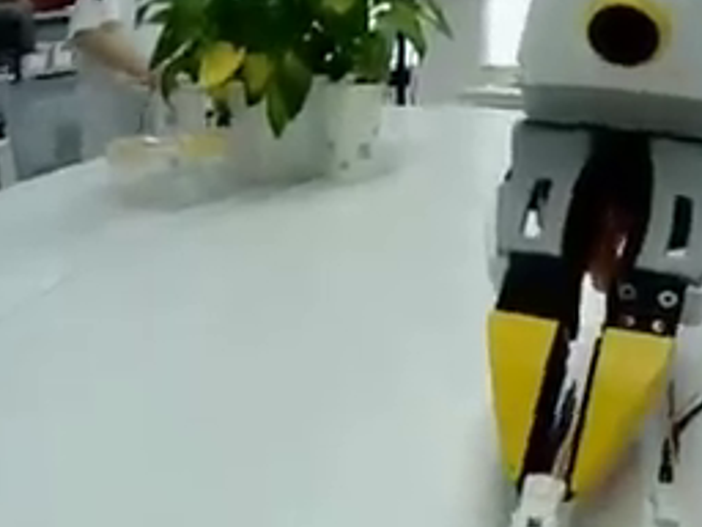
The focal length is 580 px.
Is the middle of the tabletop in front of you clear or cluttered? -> The middle of the tabletop is clear.
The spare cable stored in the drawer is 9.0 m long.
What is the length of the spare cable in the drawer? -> 9.0 m
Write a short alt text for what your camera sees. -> A gripper with yellow fingers over a white tabletop, with a leafy plant at the back.
From where the camera stands, is the spot at (100, 75) or the spot at (108, 251) closer? -> The spot at (108, 251) is the nearer one.
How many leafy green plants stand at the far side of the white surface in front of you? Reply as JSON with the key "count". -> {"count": 1}
With the white round table located at (69, 448) as zero, what's the depth of the potted plant located at (283, 15) (centimetres)? -> Approximately 38.4 centimetres.
